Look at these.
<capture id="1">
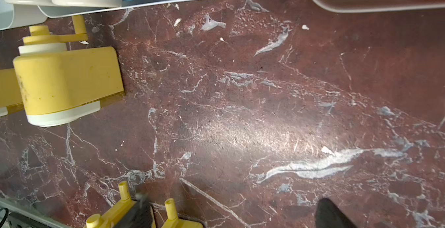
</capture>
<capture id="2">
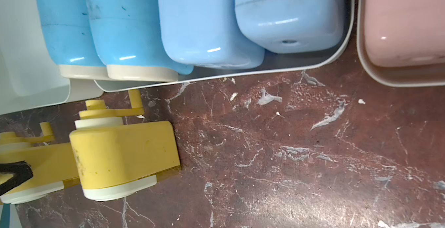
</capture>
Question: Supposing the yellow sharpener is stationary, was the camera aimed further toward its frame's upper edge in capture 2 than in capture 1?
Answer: yes

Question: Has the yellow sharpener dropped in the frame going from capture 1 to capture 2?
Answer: yes

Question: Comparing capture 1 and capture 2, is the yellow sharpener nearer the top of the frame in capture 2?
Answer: no

